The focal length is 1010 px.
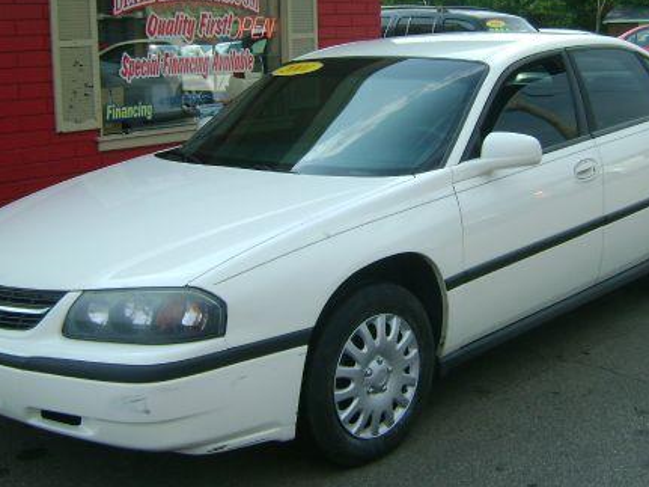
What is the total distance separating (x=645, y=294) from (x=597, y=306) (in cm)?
42

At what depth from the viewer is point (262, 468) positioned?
3.98m

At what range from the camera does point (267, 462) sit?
4.03m

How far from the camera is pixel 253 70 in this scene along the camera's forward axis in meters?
9.16

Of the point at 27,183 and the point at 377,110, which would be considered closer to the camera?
the point at 377,110

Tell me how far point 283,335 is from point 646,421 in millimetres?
1775

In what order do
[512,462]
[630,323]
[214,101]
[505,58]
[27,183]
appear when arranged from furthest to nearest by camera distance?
[214,101] > [27,183] > [630,323] > [505,58] > [512,462]

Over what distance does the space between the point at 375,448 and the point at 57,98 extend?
453 cm

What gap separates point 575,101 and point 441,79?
0.84 meters

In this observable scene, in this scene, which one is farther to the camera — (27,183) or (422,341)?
(27,183)

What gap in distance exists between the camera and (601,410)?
14.6ft

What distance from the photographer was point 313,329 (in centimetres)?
364

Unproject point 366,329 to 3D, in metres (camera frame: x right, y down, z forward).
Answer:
(0.16, 0.32, 3.85)

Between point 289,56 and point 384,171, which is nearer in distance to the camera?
point 384,171

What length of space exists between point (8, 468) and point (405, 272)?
1.75 meters

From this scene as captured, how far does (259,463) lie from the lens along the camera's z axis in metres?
4.01

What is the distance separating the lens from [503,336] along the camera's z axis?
4.57 meters

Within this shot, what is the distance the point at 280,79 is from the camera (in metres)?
5.46

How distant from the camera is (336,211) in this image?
378 centimetres

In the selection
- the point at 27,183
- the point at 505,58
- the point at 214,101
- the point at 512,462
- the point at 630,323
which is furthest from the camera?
the point at 214,101

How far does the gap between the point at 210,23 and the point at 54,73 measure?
5.59 ft

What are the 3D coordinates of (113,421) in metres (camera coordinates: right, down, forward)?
(-0.69, 0.58, 3.34)

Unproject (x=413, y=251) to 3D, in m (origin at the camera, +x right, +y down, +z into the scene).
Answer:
(0.35, 0.03, 3.95)
